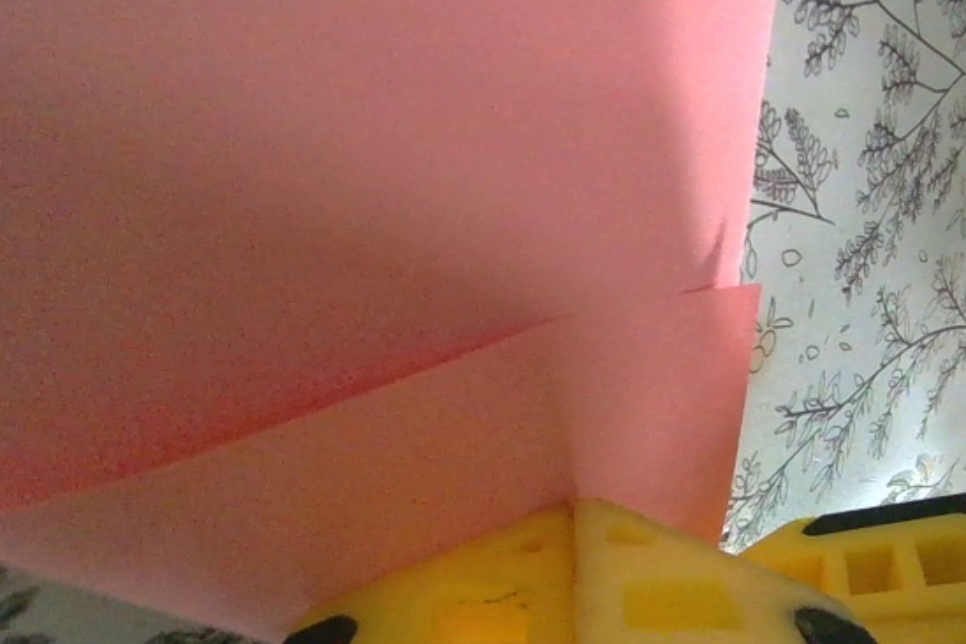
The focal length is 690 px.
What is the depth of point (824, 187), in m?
0.123
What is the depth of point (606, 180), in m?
0.084
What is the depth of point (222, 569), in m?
0.061
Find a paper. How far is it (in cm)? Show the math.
Pixel: (614, 407)
Edge pixels: (30, 569), (742, 406)
Apparent span = √((742 − 30)² + (569 − 406)²) = 730 px
Physical span ≈ 8.9 cm
Depth = focal length × physical span / apparent span = 690 × 8.9 / 730 = 8.4 cm
